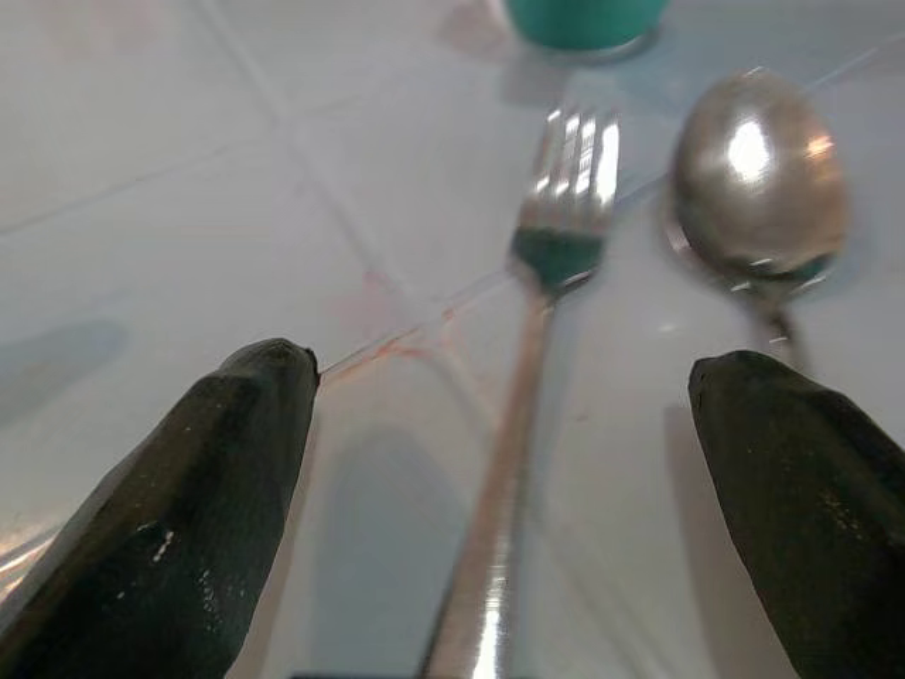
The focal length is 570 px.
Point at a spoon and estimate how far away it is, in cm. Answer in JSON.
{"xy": [758, 198], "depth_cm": 12.8}
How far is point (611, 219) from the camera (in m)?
0.144
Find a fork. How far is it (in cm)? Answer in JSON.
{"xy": [567, 208], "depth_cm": 14.7}
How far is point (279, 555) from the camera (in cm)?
9.5
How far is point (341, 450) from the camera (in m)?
0.107
